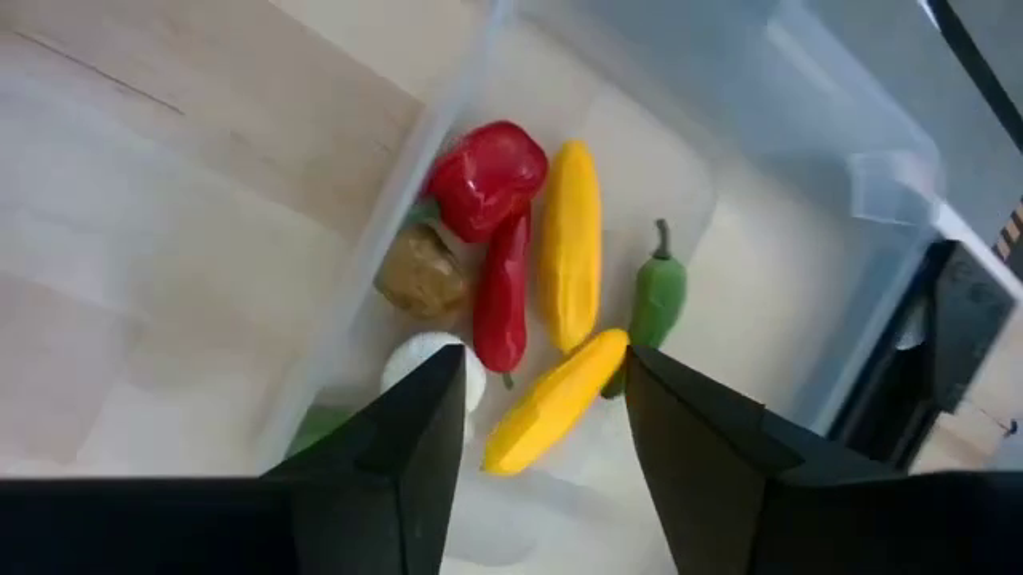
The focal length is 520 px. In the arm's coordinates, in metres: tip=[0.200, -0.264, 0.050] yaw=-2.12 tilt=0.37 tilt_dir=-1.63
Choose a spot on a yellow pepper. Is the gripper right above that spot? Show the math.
Yellow pepper: pixel (569, 241)
Where the gripper would land: (493, 318)
Error right in the picture ≈ 0.024 m
Error up in the picture ≈ 0.022 m
Picture right, in the arm's axes = (cos(yaw), sin(yaw)) = (cos(-2.12), sin(-2.12)) = (-0.522, -0.853)
Picture up, in the arm's axes = (-sin(yaw), cos(yaw)) = (0.853, -0.522)
Move = error right × picture right + error up × picture up = 0.024 × (-0.522, -0.853) + 0.022 × (0.853, -0.522) = (0.006, -0.032) m
New position = tip + move = (0.200, -0.264) + (0.006, -0.032) = (0.206, -0.296) m
Length of the move = √(0.006² + (-0.032)²) = 0.033 m
Lined up (within 0.02 m)? 0.033 ≥ 0.02, so no
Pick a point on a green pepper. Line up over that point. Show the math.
Green pepper: pixel (659, 297)
Where the gripper would land: (493, 318)
Error right in the picture ≈ 0.059 m
Error up in the picture ≈ 0.002 m
Picture right, in the arm's axes = (cos(yaw), sin(yaw)) = (cos(-2.12), sin(-2.12)) = (-0.522, -0.853)
Picture up, in the arm's axes = (-sin(yaw), cos(yaw)) = (0.853, -0.522)
Move = error right × picture right + error up × picture up = 0.059 × (-0.522, -0.853) + 0.002 × (0.853, -0.522) = (-0.029, -0.051) m
New position = tip + move = (0.200, -0.264) + (-0.029, -0.051) = (0.171, -0.315) m
Length of the move = √((-0.029)² + (-0.051)²) = 0.059 m
Lined up to begin with (within 0.02 m)? 0.059 ≥ 0.02, so no
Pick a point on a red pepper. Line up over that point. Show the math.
Red pepper: pixel (488, 174)
Where the gripper would land: (493, 318)
Error right in the picture ≈ -0.004 m
Error up in the picture ≈ 0.041 m
Picture right, in the arm's axes = (cos(yaw), sin(yaw)) = (cos(-2.12), sin(-2.12)) = (-0.522, -0.853)
Picture up, in the arm's axes = (-sin(yaw), cos(yaw)) = (0.853, -0.522)
Move = error right × picture right + error up × picture up = -0.004 × (-0.522, -0.853) + 0.041 × (0.853, -0.522) = (0.037, -0.018) m
New position = tip + move = (0.200, -0.264) + (0.037, -0.018) = (0.237, -0.282) m
Length of the move = √(0.037² + (-0.018)²) = 0.041 m
Lined up to begin with (within 0.02 m)? 0.041 ≥ 0.02, so no
